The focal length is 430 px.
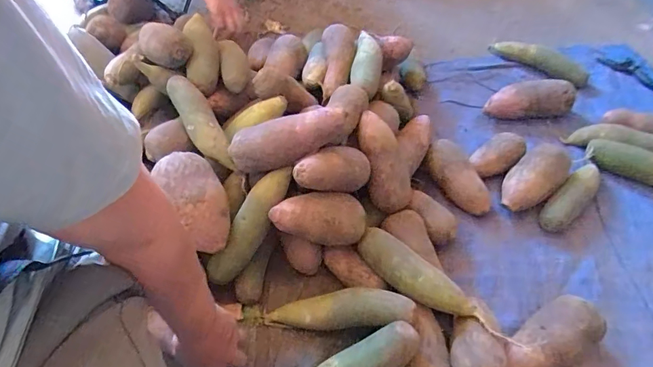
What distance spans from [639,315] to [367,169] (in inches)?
17.98

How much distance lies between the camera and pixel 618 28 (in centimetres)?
112.0

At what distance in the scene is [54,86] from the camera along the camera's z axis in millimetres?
177

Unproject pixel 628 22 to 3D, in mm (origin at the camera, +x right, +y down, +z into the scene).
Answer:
(753, -407, 1099)

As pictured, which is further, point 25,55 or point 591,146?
point 591,146

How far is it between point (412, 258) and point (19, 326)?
48.5 cm

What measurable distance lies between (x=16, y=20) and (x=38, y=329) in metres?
0.252

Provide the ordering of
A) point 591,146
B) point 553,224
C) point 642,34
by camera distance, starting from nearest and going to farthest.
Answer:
point 553,224 → point 591,146 → point 642,34

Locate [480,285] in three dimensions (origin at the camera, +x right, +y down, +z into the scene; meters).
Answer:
(0.248, 0.165, 0.722)

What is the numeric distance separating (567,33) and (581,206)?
21.07 inches

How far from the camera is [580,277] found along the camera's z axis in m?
0.719

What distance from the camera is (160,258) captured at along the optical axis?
34.9cm

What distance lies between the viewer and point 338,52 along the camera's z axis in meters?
0.798

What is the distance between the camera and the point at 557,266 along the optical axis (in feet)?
2.419

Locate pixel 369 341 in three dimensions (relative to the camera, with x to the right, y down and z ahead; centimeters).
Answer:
(5.7, 21.3, 59.4)

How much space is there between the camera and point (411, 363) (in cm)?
58.8

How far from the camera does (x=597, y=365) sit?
655 millimetres

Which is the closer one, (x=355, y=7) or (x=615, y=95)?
(x=615, y=95)

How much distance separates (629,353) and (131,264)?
2.286ft

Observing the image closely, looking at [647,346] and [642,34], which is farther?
[642,34]

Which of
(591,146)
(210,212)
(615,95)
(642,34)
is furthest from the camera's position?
(642,34)

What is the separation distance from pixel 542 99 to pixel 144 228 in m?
0.817

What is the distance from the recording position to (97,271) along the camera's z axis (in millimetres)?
354
